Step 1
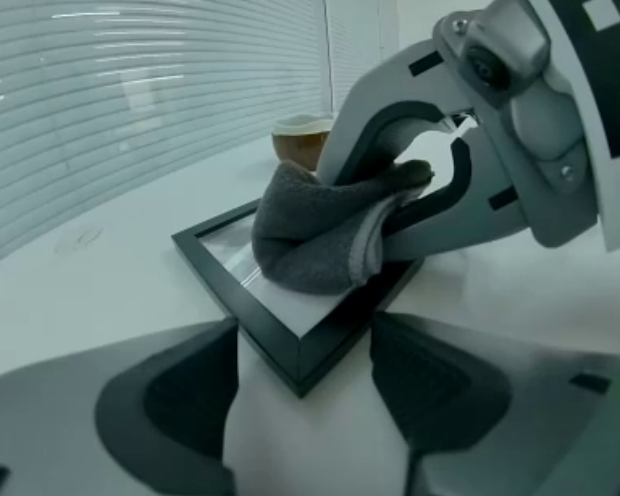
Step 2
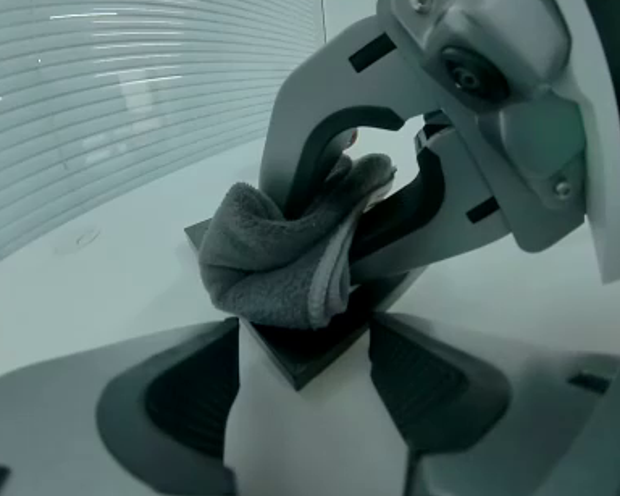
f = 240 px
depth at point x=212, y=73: 37.5 centimeters
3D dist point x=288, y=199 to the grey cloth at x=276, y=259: 3.1 centimeters
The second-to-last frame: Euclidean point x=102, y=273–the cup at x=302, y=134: 25.9 centimeters
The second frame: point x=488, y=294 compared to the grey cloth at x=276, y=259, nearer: The grey cloth at x=276, y=259
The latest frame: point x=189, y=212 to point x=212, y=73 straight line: 32.9 centimeters
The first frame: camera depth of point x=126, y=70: 23.9 centimeters
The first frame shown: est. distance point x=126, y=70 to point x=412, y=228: 41.9 centimeters
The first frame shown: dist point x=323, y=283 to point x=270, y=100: 58.9 centimeters
